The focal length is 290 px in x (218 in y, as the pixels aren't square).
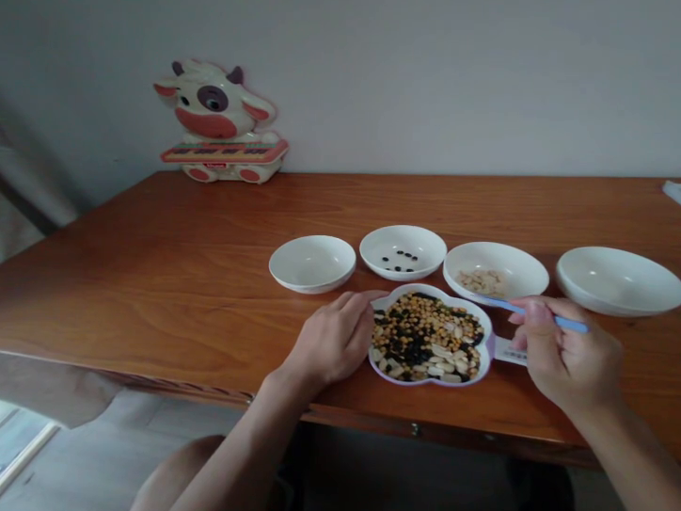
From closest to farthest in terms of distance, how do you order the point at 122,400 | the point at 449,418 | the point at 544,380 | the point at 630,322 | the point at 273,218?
the point at 544,380, the point at 449,418, the point at 630,322, the point at 273,218, the point at 122,400

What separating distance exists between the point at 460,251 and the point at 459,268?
0.038 m

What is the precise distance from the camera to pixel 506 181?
596 millimetres

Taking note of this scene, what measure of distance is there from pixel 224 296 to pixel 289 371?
19.9 cm

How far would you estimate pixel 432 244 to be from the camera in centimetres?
41.4

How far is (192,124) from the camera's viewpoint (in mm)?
624

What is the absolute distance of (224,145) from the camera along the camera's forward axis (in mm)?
673

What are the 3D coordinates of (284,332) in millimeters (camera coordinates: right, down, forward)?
(-70, 127, 385)

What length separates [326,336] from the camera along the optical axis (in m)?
0.308

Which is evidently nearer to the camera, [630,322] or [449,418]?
[449,418]

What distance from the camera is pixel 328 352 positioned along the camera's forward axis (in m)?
0.298

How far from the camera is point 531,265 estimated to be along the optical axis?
352mm

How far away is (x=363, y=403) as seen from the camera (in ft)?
1.023

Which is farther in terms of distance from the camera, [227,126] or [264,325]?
[227,126]

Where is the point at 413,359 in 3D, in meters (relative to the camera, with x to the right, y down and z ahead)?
(0.078, 0.144, 0.317)

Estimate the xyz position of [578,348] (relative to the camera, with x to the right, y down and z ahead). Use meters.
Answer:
(0.185, 0.094, 0.227)

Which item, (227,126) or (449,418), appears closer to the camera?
(449,418)

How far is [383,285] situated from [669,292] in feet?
1.056

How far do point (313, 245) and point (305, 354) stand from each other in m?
0.196

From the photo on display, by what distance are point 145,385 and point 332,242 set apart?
2.733 ft

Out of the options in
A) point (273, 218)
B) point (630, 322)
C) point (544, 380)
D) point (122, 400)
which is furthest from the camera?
point (122, 400)

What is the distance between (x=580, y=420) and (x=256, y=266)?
1.431ft

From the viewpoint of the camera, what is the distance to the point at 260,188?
2.342 ft
